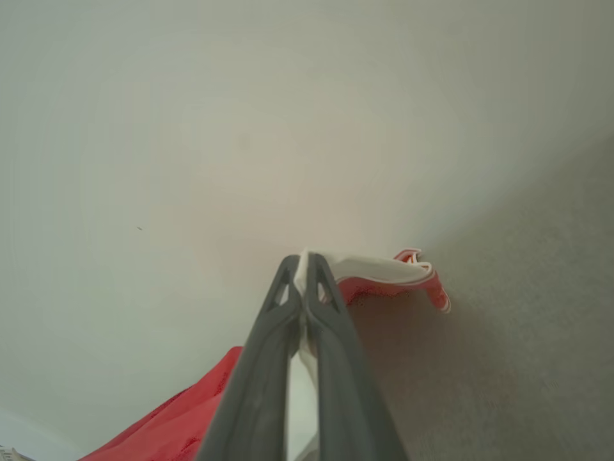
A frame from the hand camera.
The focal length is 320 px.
pixel column 494, row 314 range from camera (millimetres): 244
estimated depth of pixel column 532, row 263 (millimetres): 259
further back: pixel column 121, row 289 or pixel column 559, row 336: pixel column 121, row 289
pixel column 598, row 314 distance from pixel column 440, row 181 (millimetres): 250
line length pixel column 532, row 263 to pixel column 242, row 193 (millimetres): 354
distance from camera to pixel column 598, row 314 (millimetres): 189
pixel column 242, row 193 depth estimate (millimetres): 453
distance from camera to pixel column 440, row 181 (millimetres): 409
